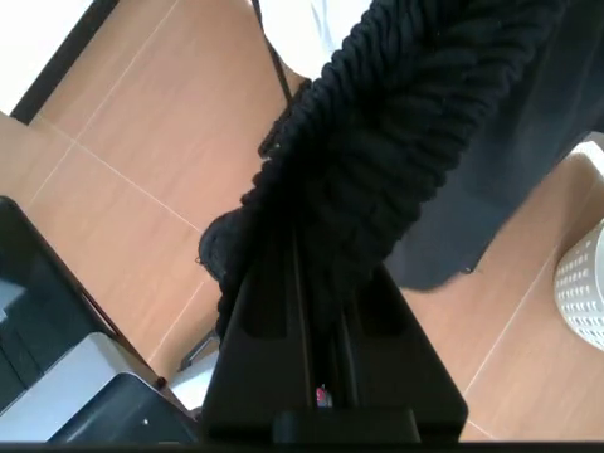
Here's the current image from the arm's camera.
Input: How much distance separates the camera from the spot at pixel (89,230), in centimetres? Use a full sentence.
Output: Measured from the camera, the spot at pixel (89,230) is 151.5 cm away.
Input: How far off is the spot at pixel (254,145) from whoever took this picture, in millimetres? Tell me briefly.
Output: The depth of the spot at pixel (254,145) is 1472 mm.
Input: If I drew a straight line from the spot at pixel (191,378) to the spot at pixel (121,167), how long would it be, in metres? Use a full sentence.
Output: The segment joining the spot at pixel (191,378) and the spot at pixel (121,167) has a length of 0.907 m.
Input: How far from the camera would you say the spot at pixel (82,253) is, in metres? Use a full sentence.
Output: Relative to the camera, the spot at pixel (82,253) sits at a depth of 1.496 m.
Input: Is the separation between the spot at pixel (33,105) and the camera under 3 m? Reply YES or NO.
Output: YES
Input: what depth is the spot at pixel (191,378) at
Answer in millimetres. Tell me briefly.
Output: The spot at pixel (191,378) sits 1038 mm from the camera.
